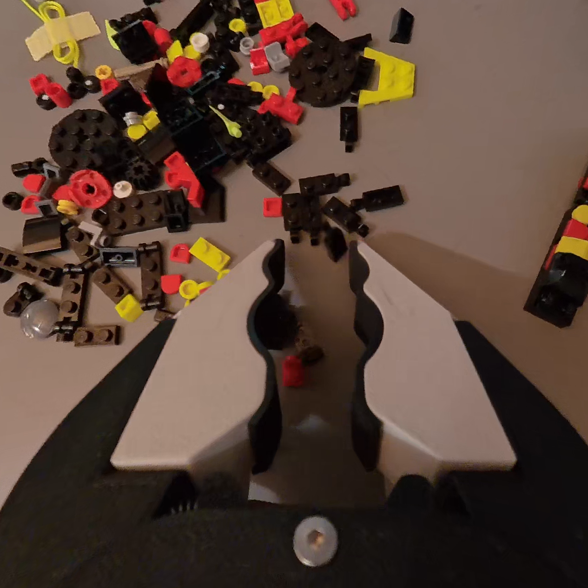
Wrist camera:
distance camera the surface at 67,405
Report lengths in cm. 15 cm
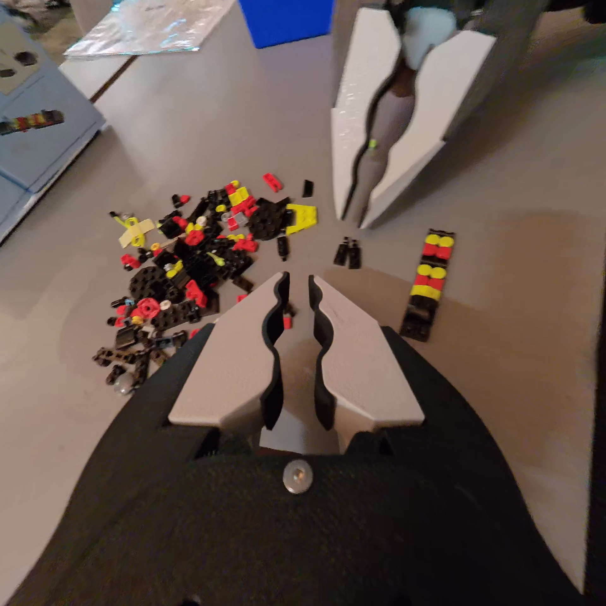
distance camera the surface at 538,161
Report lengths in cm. 19 cm
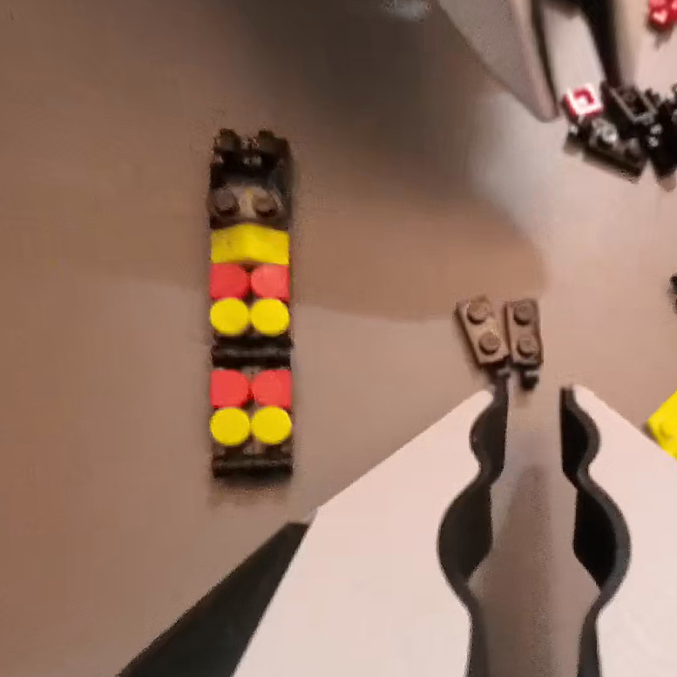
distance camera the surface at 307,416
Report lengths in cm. 17 cm
